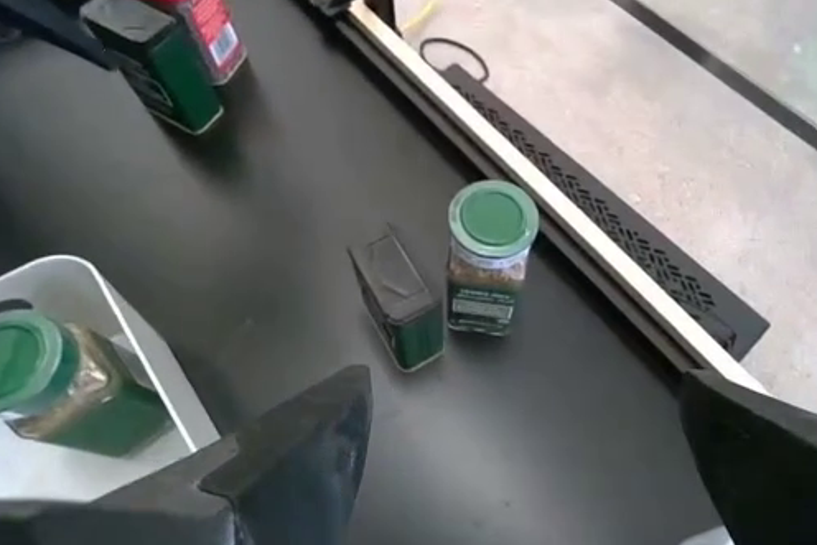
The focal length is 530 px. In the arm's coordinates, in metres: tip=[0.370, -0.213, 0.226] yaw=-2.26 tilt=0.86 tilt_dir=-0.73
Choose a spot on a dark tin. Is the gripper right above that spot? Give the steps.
Dark tin: pixel (399, 303)
Spot straight below the gripper: (475, 516)
Error right in the image ≈ -0.043 m
Error up in the image ≈ 0.089 m
Image right, in the arm's axes = (cos(yaw), sin(yaw)) = (cos(-2.26), sin(-2.26)) = (-0.636, -0.772)
Image up, in the arm's axes = (-sin(yaw), cos(yaw)) = (0.772, -0.636)
Move = error right * image right + error up * image up = -0.043 * (-0.636, -0.772) + 0.089 * (0.772, -0.636) = (0.096, -0.023) m
Goal = tip + move = (0.370, -0.213) + (0.096, -0.023) = (0.466, -0.236) m
Length of the move = sqrt(0.096^2 + (-0.023)^2) = 0.099 m
Lined up (within 0.02 m)? 0.099 >= 0.02, so no
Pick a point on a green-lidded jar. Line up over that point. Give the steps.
Green-lidded jar: pixel (490, 264)
Spot straight below the gripper: (475, 516)
Error right in the image ≈ 0.001 m
Error up in the image ≈ 0.104 m
Image right, in the arm's axes = (cos(yaw), sin(yaw)) = (cos(-2.26), sin(-2.26)) = (-0.636, -0.772)
Image up, in the arm's axes = (-sin(yaw), cos(yaw)) = (0.772, -0.636)
Move = error right * image right + error up * image up = 0.001 * (-0.636, -0.772) + 0.104 * (0.772, -0.636) = (0.080, -0.067) m
Goal = tip + move = (0.370, -0.213) + (0.080, -0.067) = (0.450, -0.280) m
Length of the move = sqrt(0.080^2 + (-0.067)^2) = 0.104 m
Lined up to begin with (within 0.02 m)? 0.104 >= 0.02, so no
